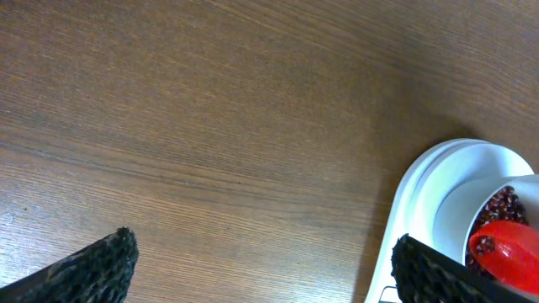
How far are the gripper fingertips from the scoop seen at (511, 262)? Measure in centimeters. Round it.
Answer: 24 centimeters
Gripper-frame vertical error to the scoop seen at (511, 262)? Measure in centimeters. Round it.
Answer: Down: 11 centimeters
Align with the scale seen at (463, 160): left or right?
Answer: Right
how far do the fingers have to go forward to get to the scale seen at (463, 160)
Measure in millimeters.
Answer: 154 millimeters
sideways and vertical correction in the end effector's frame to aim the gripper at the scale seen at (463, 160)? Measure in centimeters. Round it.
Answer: Right: 18 centimeters / down: 5 centimeters
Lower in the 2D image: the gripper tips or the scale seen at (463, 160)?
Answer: The gripper tips
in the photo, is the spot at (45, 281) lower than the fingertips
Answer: Yes
